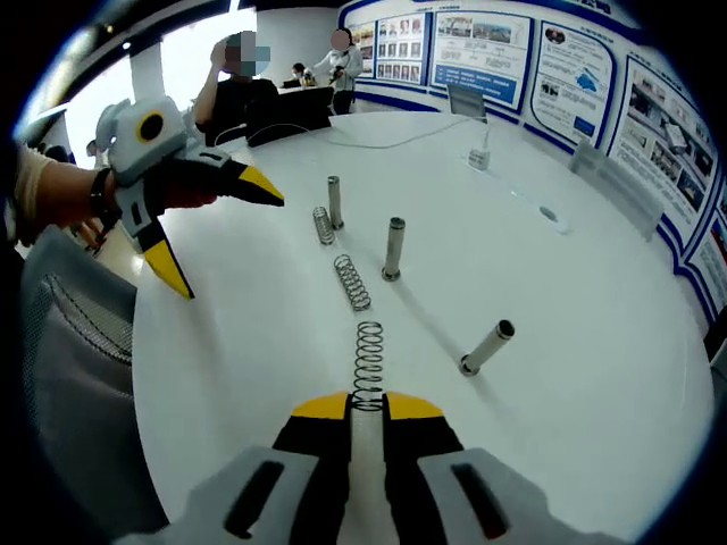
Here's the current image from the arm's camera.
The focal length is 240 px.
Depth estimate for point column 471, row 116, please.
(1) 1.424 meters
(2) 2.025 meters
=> (1) 1.424 meters
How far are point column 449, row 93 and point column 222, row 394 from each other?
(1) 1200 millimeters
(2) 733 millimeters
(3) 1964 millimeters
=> (3) 1964 millimeters
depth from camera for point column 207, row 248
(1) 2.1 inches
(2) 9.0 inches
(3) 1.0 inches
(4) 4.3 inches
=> (2) 9.0 inches
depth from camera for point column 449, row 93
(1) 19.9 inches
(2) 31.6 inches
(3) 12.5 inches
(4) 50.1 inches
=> (4) 50.1 inches
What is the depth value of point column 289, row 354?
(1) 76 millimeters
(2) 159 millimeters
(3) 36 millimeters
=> (2) 159 millimeters
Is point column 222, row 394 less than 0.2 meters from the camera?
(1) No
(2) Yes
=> (2) Yes
